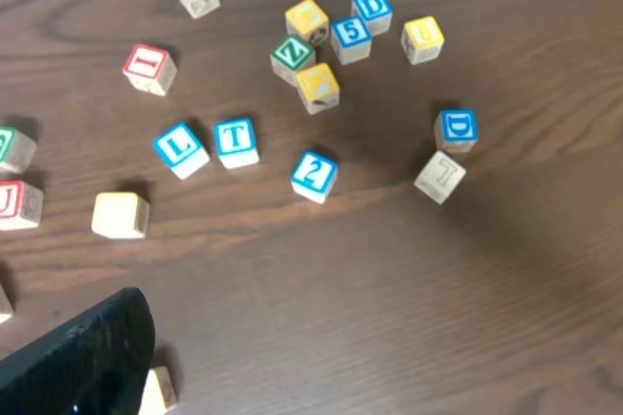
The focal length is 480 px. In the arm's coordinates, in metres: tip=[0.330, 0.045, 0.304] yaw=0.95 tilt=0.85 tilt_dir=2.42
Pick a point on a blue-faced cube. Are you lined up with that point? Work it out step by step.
Blue-faced cube: pixel (179, 148)
Spot straight below the gripper: (343, 349)
Error right in the picture: about -0.140 m
Error up in the picture: about 0.149 m
Picture right, in the arm's axes = (cos(yaw), sin(yaw)) = (cos(0.95), sin(0.95)) = (0.582, 0.813)
Picture up, in the arm's axes = (-sin(yaw), cos(yaw)) = (-0.813, 0.582)
Move = error right * picture right + error up * picture up = -0.140 * (0.582, 0.813) + 0.149 * (-0.813, 0.582) = (-0.203, -0.027) m
Target = tip + move = (0.330, 0.045) + (-0.203, -0.027) = (0.127, 0.018) m
Length of the move = sqrt((-0.203)^2 + (-0.027)^2) = 0.205 m
Lined up (within 0.02 m)? 0.205 >= 0.02, so no
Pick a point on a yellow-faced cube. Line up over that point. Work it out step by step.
Yellow-faced cube: pixel (120, 210)
Spot straight below the gripper: (343, 349)
Error right in the picture: about -0.176 m
Error up in the picture: about 0.097 m
Picture right, in the arm's axes = (cos(yaw), sin(yaw)) = (cos(0.95), sin(0.95)) = (0.582, 0.813)
Picture up, in the arm's axes = (-sin(yaw), cos(yaw)) = (-0.813, 0.582)
Move = error right * picture right + error up * picture up = -0.176 * (0.582, 0.813) + 0.097 * (-0.813, 0.582) = (-0.181, -0.087) m
Target = tip + move = (0.330, 0.045) + (-0.181, -0.087) = (0.149, -0.042) m
Length of the move = sqrt((-0.181)^2 + (-0.087)^2) = 0.201 m
Lined up before the move (within 0.02 m)? 0.201 >= 0.02, so no
